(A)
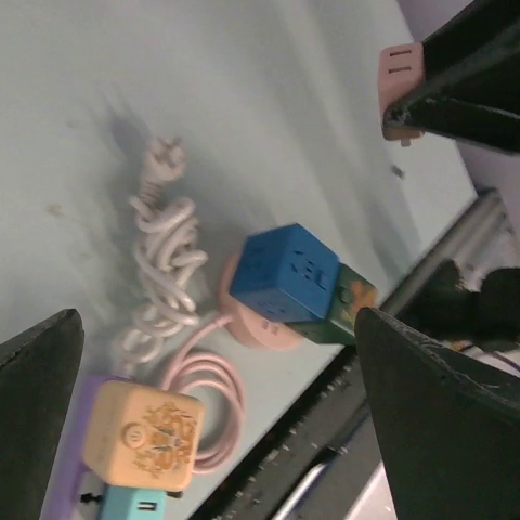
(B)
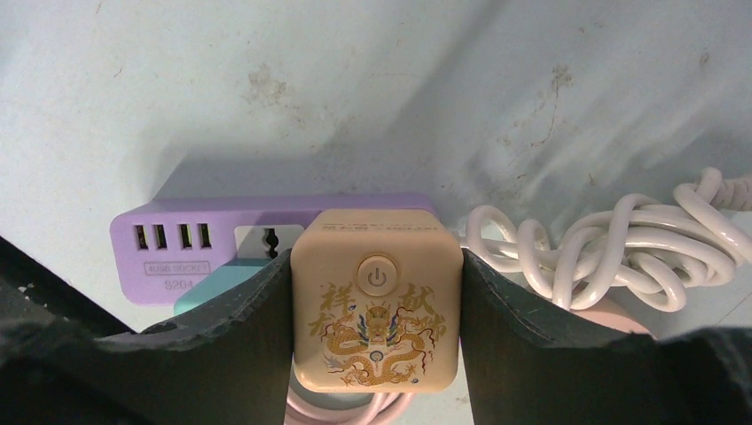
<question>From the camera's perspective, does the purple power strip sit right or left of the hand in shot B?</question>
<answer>Left</answer>
